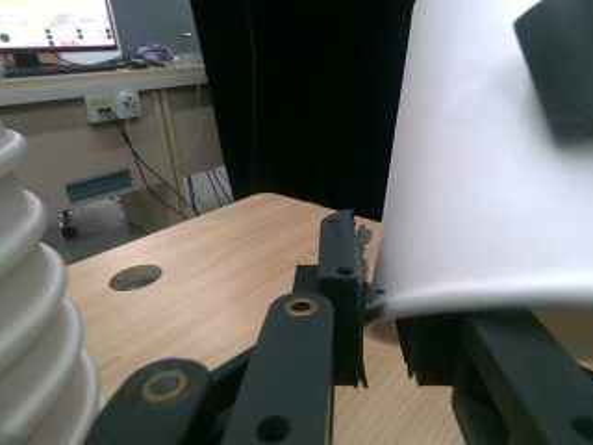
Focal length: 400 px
Input: i need the depth for the point at 345,171
(a) 35.0 inches
(b) 51.7 inches
(c) 23.7 inches
(d) 16.0 inches
Output: (b)
Input: Can you tell how far the point at 13,394 is from the camera?
(a) 2.8 inches
(b) 5.5 inches
Output: (a)
Input: Is the point at 123,282 further away from the camera than the point at 178,119?
(a) No
(b) Yes
Output: (a)
Input: The point at 19,342 closer than 6 inches to the lens?
(a) No
(b) Yes
Output: (b)
